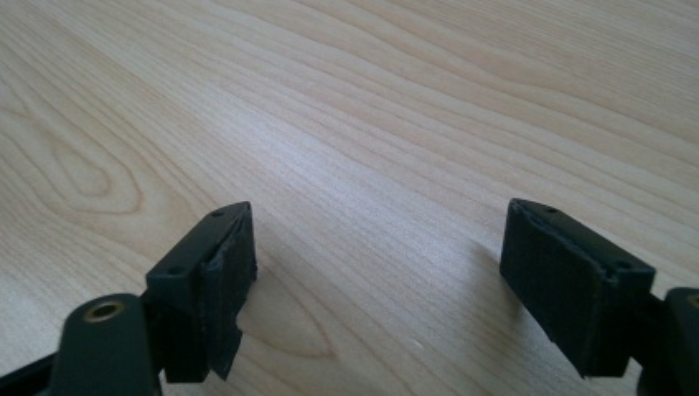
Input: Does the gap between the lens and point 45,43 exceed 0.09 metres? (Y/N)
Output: Y
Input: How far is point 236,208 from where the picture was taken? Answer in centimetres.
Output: Point 236,208 sits about 8.8 centimetres away.
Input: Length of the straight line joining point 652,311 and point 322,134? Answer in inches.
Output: That's roughly 4.0 inches.
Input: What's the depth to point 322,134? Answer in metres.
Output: It's 0.130 metres away.
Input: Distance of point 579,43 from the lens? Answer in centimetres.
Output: About 15.3 centimetres from the camera.
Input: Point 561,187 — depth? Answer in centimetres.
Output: 11.8 centimetres or so.
